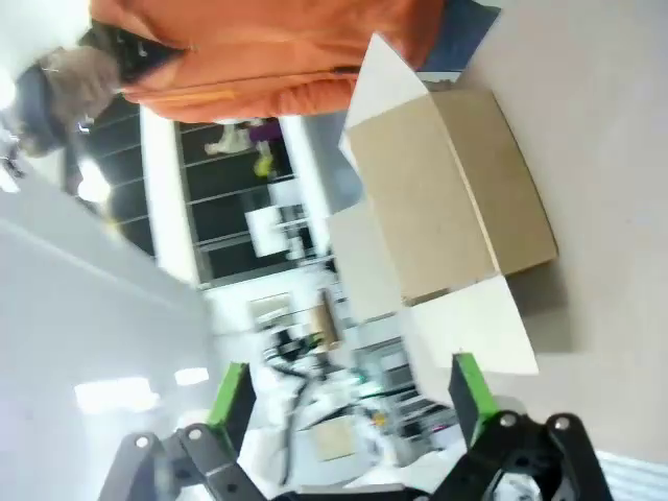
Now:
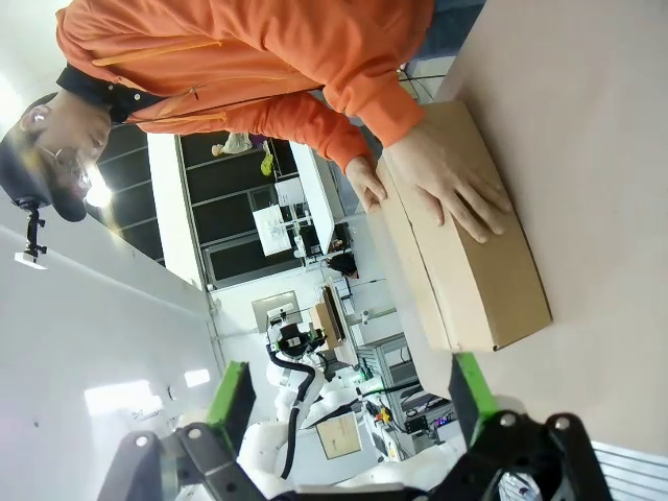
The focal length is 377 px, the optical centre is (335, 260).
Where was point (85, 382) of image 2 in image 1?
[78, 379]
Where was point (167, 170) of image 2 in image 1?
[163, 167]
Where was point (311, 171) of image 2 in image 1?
[310, 172]
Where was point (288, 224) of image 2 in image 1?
[282, 226]
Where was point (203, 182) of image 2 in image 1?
[198, 180]
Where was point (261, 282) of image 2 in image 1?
[257, 282]
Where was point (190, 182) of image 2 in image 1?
[187, 179]
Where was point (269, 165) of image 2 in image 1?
[267, 165]
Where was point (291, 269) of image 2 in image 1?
[287, 271]
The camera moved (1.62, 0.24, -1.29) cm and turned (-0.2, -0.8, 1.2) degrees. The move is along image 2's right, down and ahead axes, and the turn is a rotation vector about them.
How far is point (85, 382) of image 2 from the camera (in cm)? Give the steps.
Match in image 1: (78, 379)
Lens distortion: too large to triangulate
Estimated depth ≈ 207.5 cm
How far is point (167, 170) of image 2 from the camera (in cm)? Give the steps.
Match in image 1: (163, 167)
Lens distortion: too large to triangulate
Estimated depth ≈ 525.5 cm
